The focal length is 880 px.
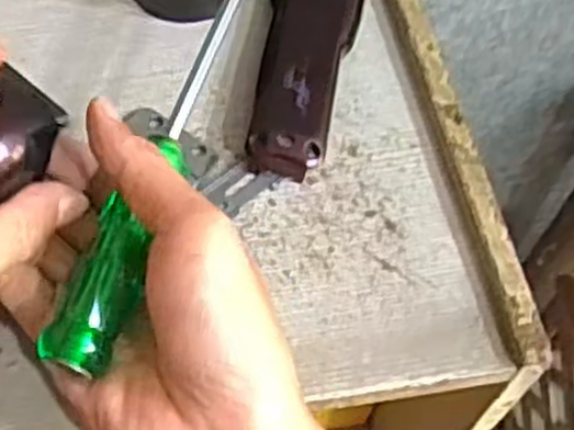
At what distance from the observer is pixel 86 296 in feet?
0.965

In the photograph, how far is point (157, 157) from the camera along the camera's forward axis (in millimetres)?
290

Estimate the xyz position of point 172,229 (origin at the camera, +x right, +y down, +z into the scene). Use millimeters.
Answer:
(-36, 5, 277)

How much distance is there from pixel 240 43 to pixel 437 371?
0.177 m

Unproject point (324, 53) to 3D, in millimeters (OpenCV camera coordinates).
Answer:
(16, -72, 399)

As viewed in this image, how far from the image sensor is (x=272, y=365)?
0.276m

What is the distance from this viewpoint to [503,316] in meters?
0.350

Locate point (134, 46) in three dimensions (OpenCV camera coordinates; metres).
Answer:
(-0.072, -0.080, 0.415)

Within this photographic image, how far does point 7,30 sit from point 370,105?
17.5 centimetres

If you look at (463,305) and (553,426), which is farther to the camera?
(553,426)

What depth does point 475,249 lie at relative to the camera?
1.206 ft

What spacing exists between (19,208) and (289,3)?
17.8 centimetres

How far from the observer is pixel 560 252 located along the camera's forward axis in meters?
0.882

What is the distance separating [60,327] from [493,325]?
0.551 ft

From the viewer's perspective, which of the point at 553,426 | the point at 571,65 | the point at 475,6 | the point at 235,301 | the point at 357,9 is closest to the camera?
the point at 235,301

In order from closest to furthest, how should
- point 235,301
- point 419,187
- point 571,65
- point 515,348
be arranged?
point 235,301
point 515,348
point 419,187
point 571,65

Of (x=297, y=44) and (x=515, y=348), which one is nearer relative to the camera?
(x=515, y=348)

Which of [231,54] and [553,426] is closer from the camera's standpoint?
[231,54]

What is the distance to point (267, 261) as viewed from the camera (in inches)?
14.25

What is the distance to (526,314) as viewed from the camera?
0.346 meters

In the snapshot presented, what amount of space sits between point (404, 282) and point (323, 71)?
0.332 ft

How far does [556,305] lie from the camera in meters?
0.905

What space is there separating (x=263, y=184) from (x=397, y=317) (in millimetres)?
80
